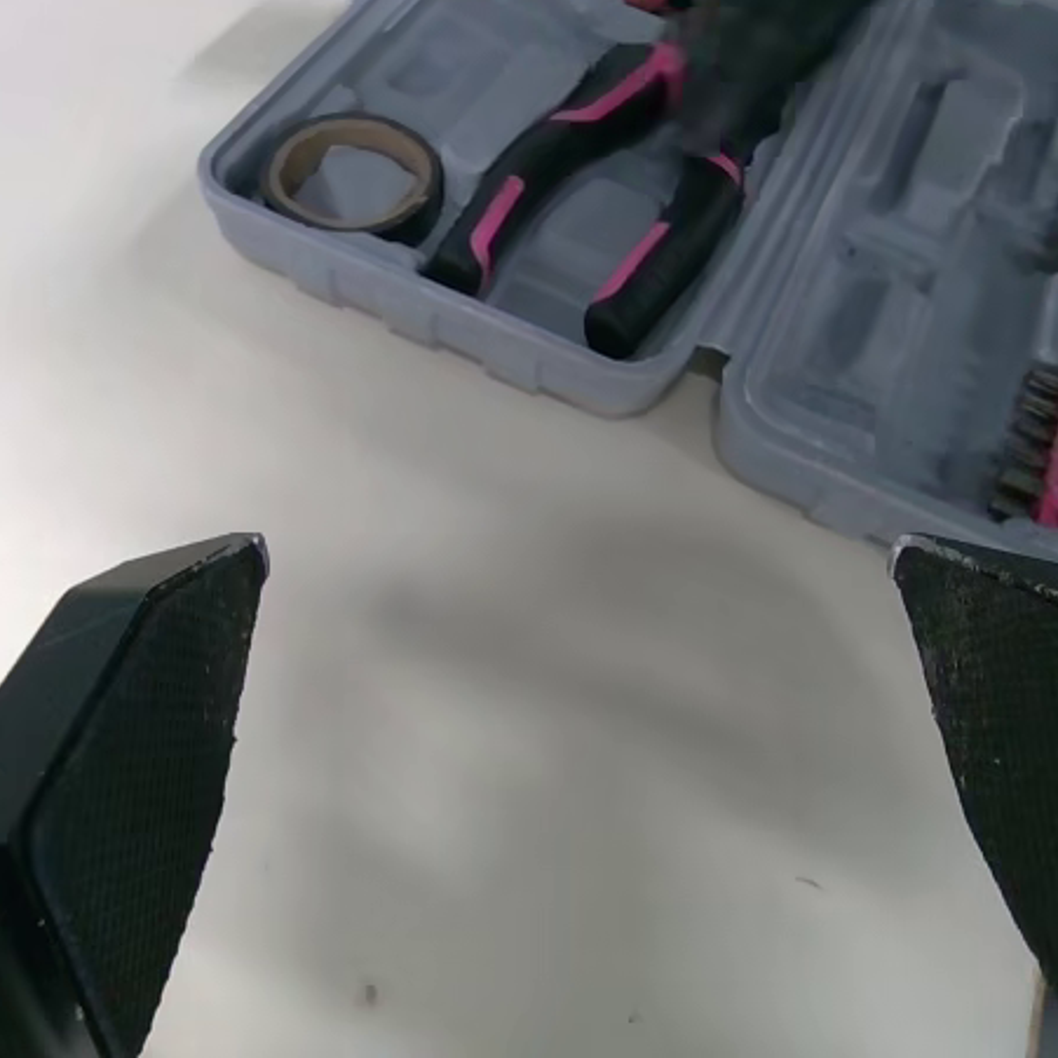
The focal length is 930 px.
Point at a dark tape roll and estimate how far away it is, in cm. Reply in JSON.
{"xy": [315, 137], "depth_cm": 22.8}
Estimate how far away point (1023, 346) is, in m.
0.218
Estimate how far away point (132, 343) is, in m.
0.212
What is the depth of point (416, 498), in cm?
19.6
